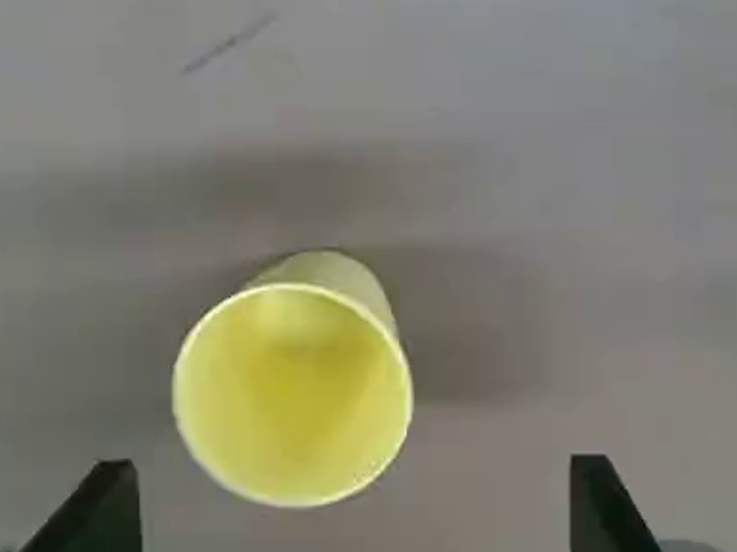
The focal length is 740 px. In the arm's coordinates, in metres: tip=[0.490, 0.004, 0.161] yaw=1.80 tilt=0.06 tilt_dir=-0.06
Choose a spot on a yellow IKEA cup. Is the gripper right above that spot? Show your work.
Yellow IKEA cup: pixel (294, 390)
Spot straight below the gripper: (381, 321)
Error right in the picture ≈ -0.037 m
Error up in the picture ≈ -0.043 m
Picture right, in the arm's axes = (cos(yaw), sin(yaw)) = (cos(1.80), sin(1.80)) = (-0.227, 0.974)
Picture up, in the arm's axes = (-sin(yaw), cos(yaw)) = (-0.974, -0.227)
Move = error right × picture right + error up × picture up = -0.037 × (-0.227, 0.974) + (-0.043) × (-0.974, -0.227) = (0.050, -0.026) m
Target = tip + move = (0.490, 0.004) + (0.050, -0.026) = (0.540, -0.022) m
Distance to move = √(0.050² + (-0.026)²) = 0.056 m
Lined up (within 0.02 m)? 0.056 ≥ 0.02, so no
